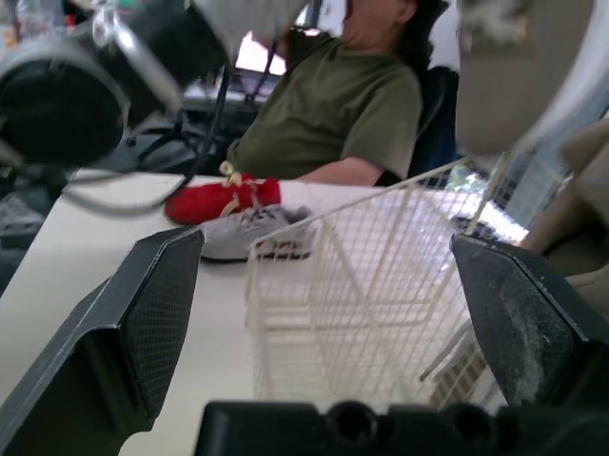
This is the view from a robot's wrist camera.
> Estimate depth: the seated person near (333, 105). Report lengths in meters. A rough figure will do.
0.86m
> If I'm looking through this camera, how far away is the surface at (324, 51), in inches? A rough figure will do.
35in
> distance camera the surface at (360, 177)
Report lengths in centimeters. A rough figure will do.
81cm
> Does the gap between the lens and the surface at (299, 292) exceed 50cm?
No
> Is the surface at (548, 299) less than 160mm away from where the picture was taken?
Yes
